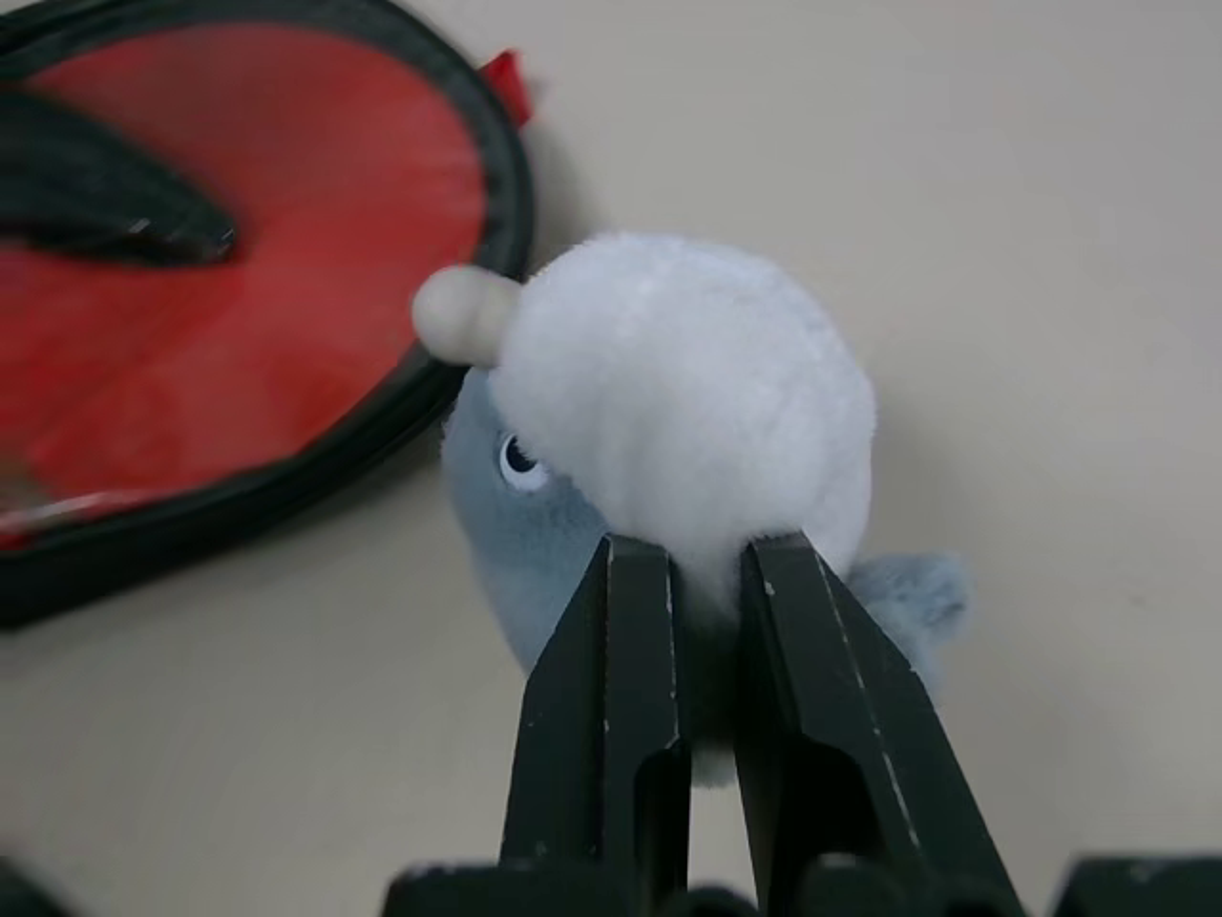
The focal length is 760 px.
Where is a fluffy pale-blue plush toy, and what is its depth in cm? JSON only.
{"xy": [663, 392], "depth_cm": 8.5}
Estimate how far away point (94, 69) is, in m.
0.219
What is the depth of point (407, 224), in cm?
20.6
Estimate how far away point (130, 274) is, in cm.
19.4
